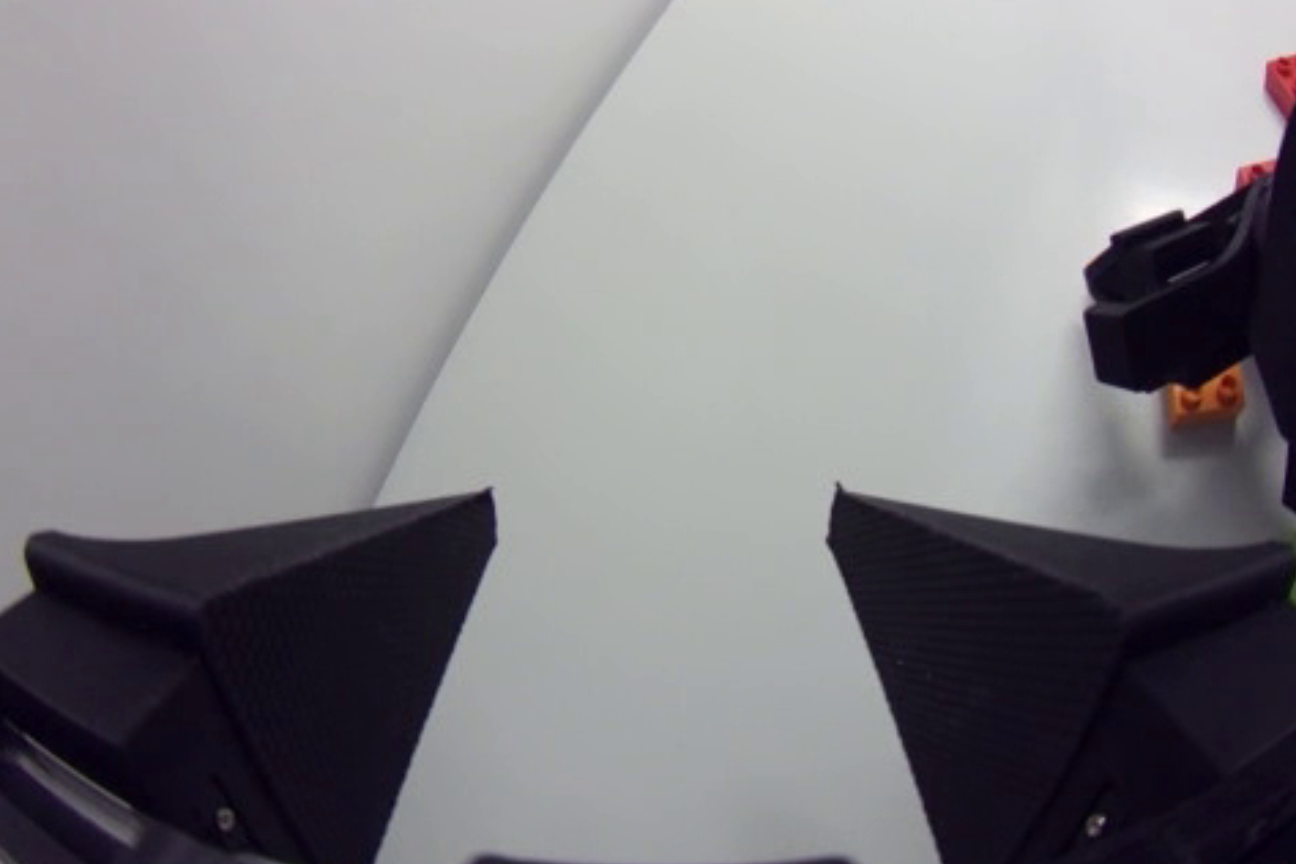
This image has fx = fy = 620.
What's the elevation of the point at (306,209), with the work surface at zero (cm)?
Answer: Its height is 17.0 centimeters.
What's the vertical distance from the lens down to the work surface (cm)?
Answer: It's 25.8 centimeters up.
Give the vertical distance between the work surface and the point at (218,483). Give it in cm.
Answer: It's 14.1 centimeters up.
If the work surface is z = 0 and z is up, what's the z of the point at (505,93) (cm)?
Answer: It's 7.8 centimeters up.
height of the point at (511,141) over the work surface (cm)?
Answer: It's 4.6 centimeters up.
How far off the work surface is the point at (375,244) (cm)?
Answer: Its height is 10.4 centimeters.
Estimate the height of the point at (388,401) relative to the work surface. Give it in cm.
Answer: Its height is 2.4 centimeters.
